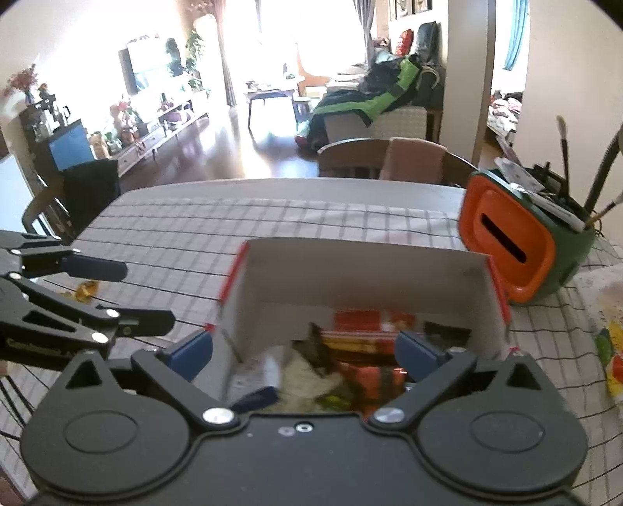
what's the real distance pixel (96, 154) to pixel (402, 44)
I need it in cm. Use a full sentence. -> Taking depth into account, pixel (96, 154) and pixel (402, 44) are 316 cm apart.
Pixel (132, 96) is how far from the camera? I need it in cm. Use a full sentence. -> The camera is separated from pixel (132, 96) by 255 cm.
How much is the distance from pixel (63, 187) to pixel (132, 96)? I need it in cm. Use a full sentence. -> The distance separating pixel (63, 187) and pixel (132, 96) is roughly 251 cm.
